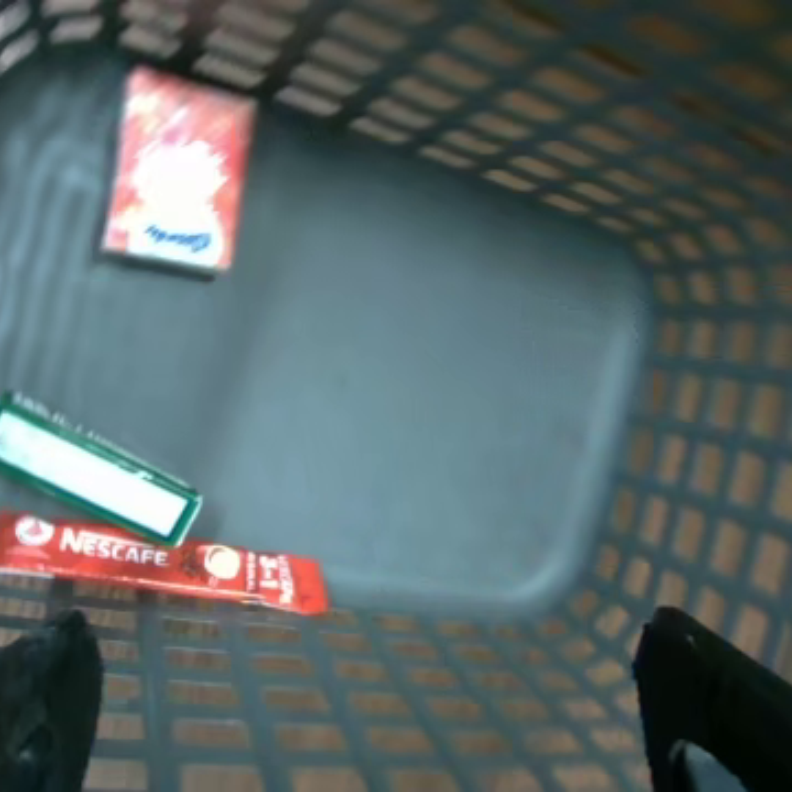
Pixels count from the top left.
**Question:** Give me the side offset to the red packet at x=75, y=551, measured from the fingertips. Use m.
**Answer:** left by 0.13

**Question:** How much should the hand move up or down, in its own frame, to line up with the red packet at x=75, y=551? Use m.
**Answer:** down by 0.12

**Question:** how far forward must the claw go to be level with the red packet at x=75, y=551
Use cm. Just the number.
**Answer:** 18

